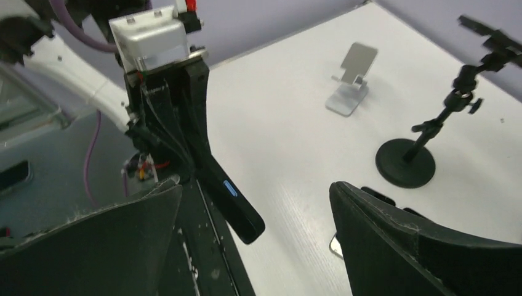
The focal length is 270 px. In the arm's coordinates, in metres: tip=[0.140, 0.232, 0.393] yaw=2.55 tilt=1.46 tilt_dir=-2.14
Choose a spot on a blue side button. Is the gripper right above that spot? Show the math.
Blue side button: pixel (227, 184)
Spot straight below the gripper: (292, 276)
Error right in the picture ~ -0.045 m
Error up in the picture ~ 0.048 m
Picture right, in the arm's axes = (cos(yaw), sin(yaw)) = (cos(2.55), sin(2.55)) = (-0.830, 0.558)
Picture up, in the arm's axes = (-sin(yaw), cos(yaw)) = (-0.558, -0.830)
Move = error right * picture right + error up * picture up = -0.045 * (-0.830, 0.558) + 0.048 * (-0.558, -0.830) = (0.011, -0.065) m
Goal = tip + move = (0.140, 0.232) + (0.011, -0.065) = (0.151, 0.167) m
Length of the move = sqrt(0.011**2 + (-0.065)**2) = 0.066 m
Lined up (within 0.02 m)? 0.066 >= 0.02, so no
